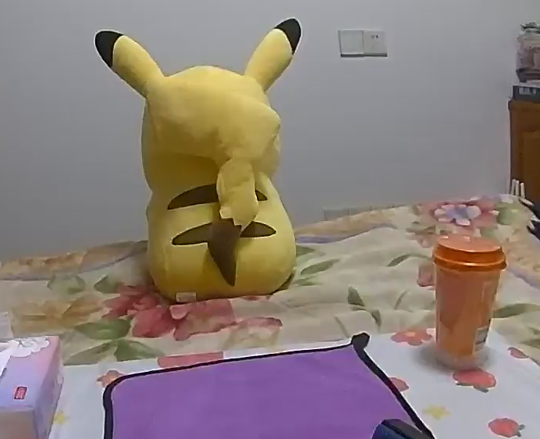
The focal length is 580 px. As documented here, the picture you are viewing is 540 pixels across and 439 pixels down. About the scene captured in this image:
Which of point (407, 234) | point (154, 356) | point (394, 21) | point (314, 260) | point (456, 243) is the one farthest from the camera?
point (394, 21)

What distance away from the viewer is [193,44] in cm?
175.9

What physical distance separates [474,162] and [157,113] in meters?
1.541

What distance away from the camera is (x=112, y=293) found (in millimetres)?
914

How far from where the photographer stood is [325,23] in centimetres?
183.5

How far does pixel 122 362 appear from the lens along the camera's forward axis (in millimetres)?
633

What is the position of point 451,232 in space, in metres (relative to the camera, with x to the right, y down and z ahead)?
(0.371, 0.020, 1.149)

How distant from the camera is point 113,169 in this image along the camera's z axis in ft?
5.835

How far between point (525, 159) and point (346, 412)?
175.2 cm

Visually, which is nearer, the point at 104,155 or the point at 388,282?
the point at 388,282

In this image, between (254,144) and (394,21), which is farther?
(394,21)

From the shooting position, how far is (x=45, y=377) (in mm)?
498

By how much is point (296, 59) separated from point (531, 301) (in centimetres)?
125.1

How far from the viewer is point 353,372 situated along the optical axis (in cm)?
59.1

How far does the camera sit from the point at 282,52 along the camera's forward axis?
0.973 meters

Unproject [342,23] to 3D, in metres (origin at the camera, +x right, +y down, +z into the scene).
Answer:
(0.253, -0.651, 1.846)

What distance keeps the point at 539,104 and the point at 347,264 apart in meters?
1.279

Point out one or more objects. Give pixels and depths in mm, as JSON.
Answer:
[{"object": "purple towel", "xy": [246, 437], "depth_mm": 478}]
